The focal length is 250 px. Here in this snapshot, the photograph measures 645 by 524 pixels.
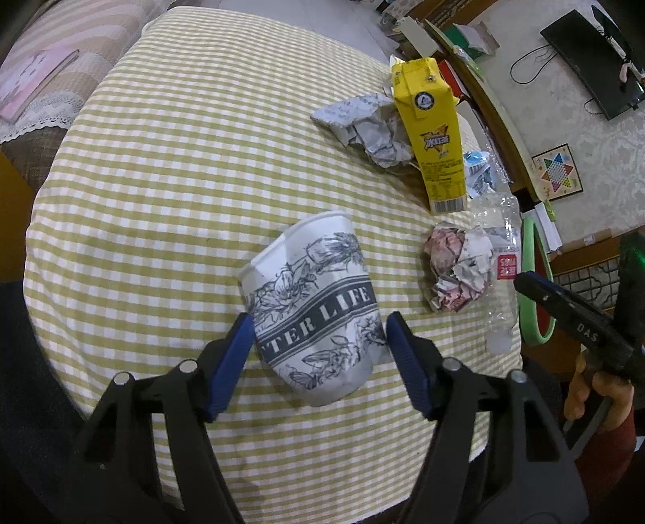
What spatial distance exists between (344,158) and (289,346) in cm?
14.7

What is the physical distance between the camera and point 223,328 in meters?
0.119

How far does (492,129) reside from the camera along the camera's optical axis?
0.980 metres

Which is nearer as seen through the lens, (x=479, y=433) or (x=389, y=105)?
(x=389, y=105)

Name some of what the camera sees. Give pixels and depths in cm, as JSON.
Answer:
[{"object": "cup", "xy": [317, 302], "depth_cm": 10.9}]

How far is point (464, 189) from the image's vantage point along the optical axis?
17.9 cm

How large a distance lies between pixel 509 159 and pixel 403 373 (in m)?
1.363

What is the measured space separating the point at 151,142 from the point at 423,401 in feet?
0.637

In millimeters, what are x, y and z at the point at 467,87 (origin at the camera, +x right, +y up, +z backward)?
(880, 993, -1040)

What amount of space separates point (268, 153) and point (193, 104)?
7.2 cm

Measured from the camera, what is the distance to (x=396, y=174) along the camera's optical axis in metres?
0.211

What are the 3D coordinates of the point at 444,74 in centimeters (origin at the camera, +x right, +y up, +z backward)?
(78.4, 113.4, -112.2)

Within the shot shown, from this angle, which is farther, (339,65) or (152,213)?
(339,65)

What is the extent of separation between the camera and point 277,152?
16.1 cm

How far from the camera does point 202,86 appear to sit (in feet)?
0.477

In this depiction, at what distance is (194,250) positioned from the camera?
12.2 cm

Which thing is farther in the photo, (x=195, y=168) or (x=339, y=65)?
(x=339, y=65)

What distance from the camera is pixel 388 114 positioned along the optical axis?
0.162 metres
